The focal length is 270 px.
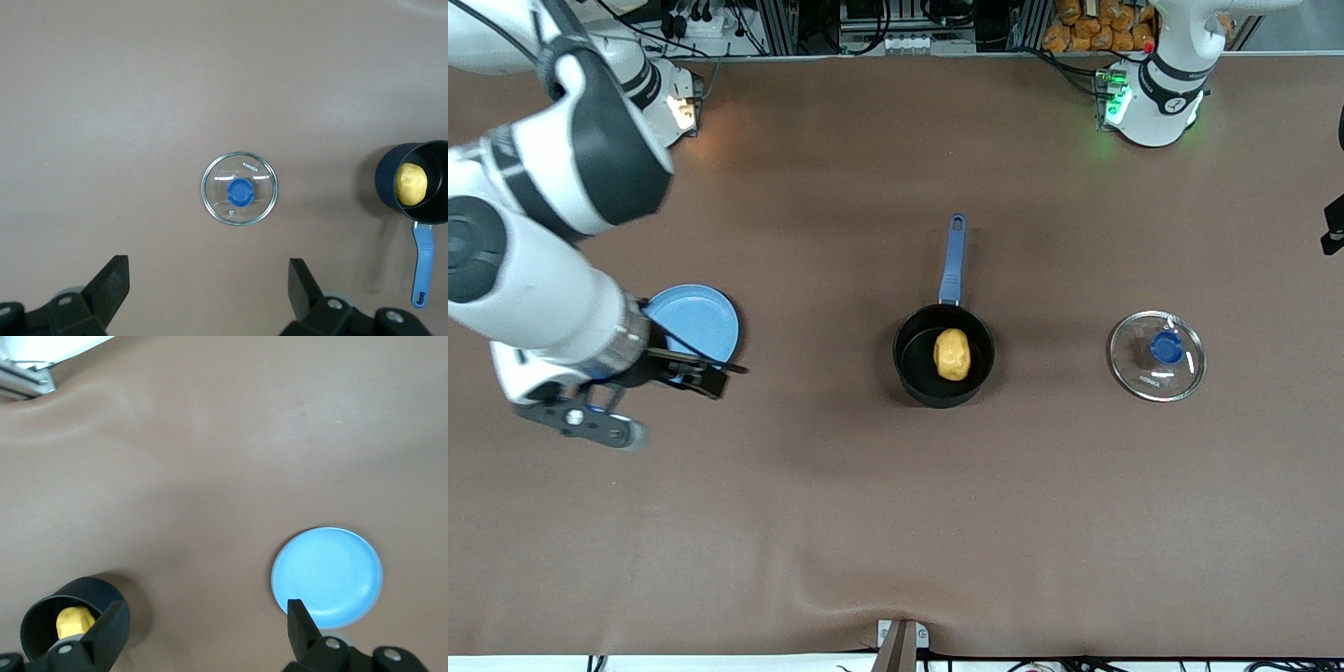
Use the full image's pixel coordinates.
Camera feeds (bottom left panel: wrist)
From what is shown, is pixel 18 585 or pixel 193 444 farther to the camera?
pixel 18 585

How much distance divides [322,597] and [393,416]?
351 millimetres

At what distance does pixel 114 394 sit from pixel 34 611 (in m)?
0.419

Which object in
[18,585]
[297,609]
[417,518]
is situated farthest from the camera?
[18,585]

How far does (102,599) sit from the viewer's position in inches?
19.20

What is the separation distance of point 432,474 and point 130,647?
679mm

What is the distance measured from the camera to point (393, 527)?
497 mm

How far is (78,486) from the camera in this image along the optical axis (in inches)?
20.37

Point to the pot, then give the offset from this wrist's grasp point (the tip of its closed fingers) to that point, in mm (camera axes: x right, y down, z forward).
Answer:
(43, 623), offset (-341, 168, 352)

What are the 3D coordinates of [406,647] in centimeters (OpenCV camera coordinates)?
(36.2, 28.4, 53.6)

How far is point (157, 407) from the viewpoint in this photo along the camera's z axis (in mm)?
484

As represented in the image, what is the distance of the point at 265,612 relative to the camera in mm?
540

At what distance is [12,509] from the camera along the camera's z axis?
53.3 cm

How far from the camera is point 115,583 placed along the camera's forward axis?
1.796 feet

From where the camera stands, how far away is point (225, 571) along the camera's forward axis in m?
0.530

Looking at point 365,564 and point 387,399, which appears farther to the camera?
point 365,564

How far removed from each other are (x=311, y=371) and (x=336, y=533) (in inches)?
11.37

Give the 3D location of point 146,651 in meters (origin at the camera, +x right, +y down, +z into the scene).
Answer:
(-0.170, 0.312, 0.571)
